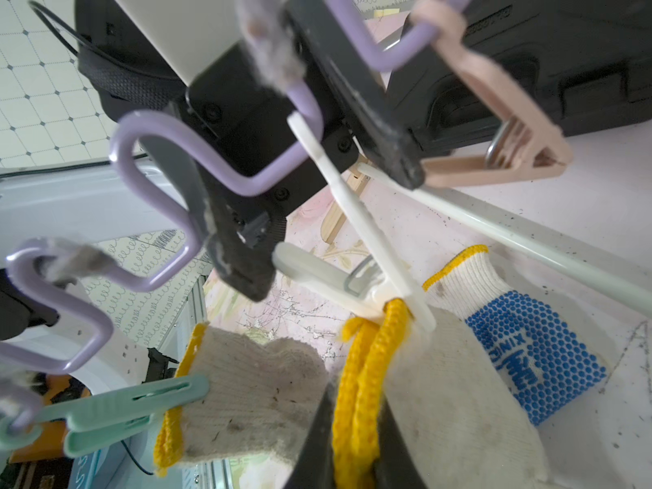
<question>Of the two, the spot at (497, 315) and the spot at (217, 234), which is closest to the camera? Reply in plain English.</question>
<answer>The spot at (217, 234) sits closer.</answer>
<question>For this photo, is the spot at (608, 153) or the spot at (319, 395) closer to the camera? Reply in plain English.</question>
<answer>The spot at (319, 395) sits closer.</answer>
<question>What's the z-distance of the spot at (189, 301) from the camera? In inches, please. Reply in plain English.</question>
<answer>30.1 in, roughly.</answer>
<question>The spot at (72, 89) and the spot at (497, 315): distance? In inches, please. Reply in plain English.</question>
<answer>The distance is about 28.6 in.</answer>
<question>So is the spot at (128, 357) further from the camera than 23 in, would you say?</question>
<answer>No</answer>
